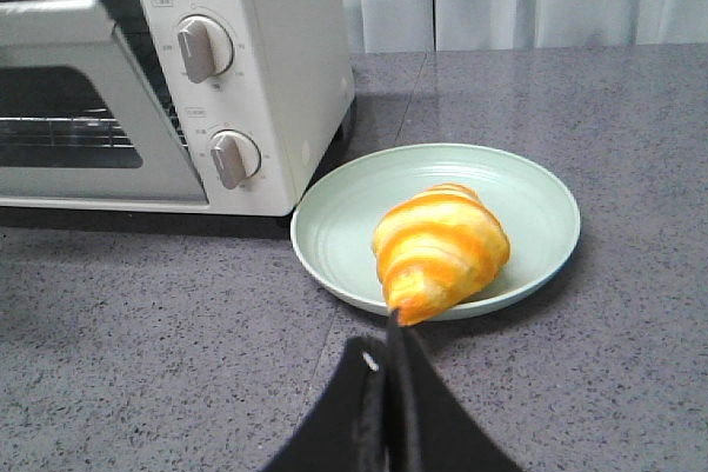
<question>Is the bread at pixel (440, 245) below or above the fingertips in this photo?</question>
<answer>Above</answer>
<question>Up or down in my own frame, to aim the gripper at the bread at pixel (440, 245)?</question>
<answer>Down</answer>
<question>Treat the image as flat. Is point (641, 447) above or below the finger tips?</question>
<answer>Below</answer>
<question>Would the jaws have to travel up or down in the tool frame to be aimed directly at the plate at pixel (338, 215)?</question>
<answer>Down</answer>
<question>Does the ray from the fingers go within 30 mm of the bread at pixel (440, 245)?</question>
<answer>No</answer>
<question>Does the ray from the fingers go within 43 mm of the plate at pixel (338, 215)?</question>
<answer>No</answer>
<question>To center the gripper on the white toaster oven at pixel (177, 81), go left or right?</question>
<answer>Left</answer>
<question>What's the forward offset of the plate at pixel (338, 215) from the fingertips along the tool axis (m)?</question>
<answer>0.311 m</answer>
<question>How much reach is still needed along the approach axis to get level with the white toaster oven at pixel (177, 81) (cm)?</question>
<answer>27.2 cm</answer>
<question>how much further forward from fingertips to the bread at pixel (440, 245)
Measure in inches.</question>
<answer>7.6 in</answer>
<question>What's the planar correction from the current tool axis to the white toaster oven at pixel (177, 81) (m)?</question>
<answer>Left: 0.127 m; up: 0.024 m</answer>
